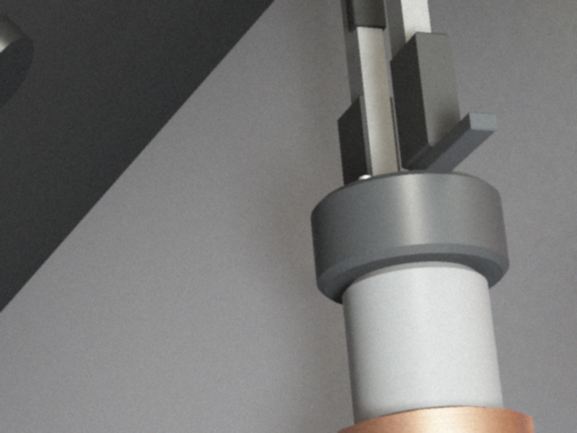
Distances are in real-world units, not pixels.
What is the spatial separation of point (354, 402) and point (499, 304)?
0.353 ft

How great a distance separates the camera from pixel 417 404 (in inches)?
22.07

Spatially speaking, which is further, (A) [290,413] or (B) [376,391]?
(A) [290,413]

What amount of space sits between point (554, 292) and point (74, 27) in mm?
218

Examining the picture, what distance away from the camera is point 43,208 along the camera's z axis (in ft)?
2.073

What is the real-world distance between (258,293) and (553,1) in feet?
0.615

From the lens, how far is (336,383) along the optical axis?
2.122 feet

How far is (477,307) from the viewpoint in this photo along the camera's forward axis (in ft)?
1.901

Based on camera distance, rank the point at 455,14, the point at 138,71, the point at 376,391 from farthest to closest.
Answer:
the point at 455,14 → the point at 138,71 → the point at 376,391

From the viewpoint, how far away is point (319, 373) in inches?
25.52

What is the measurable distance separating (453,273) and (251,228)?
0.398ft

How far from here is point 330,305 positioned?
66.3 centimetres

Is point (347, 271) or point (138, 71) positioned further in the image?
point (138, 71)

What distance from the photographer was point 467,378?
56.6 cm

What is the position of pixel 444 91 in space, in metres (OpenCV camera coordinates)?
(0.052, -0.042, 0.587)

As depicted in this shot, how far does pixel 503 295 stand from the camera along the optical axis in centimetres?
66.9

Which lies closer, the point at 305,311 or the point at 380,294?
the point at 380,294

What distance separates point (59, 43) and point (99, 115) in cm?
6.5

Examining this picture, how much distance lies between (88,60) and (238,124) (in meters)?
0.117

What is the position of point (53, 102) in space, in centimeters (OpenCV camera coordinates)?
(-7.9, -3.8, 58.8)

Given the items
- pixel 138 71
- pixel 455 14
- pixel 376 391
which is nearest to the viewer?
pixel 376 391

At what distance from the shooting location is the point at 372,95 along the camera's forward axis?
63.7 cm

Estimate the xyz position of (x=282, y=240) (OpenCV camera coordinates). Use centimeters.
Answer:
(-0.2, 0.9, 67.5)
